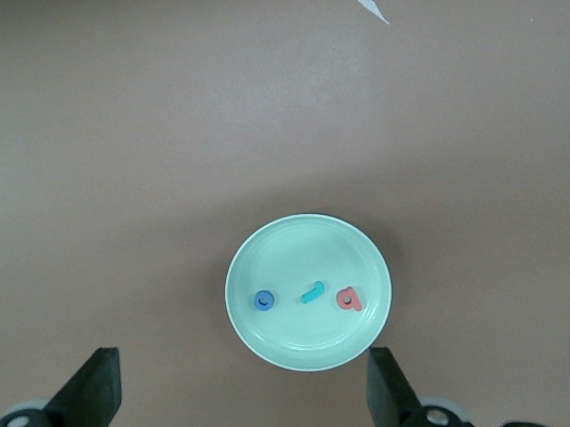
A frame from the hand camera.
Operator: Am I, at my fingertips, closer than 82 cm to the plate at x=295, y=348?
A: No B: Yes
Robot: B
